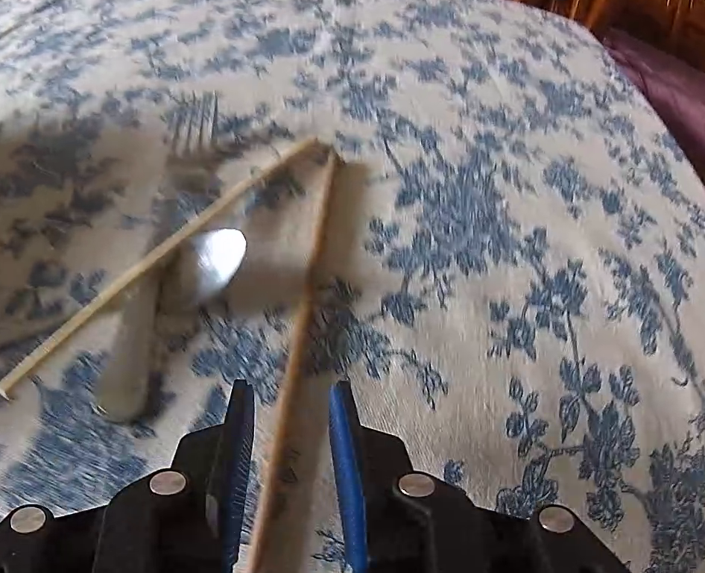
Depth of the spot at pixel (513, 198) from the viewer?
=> around 23.2cm
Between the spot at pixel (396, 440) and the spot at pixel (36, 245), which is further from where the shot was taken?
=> the spot at pixel (36, 245)
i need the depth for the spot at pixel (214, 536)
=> around 6.6cm
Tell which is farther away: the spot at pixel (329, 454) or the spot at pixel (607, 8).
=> the spot at pixel (607, 8)
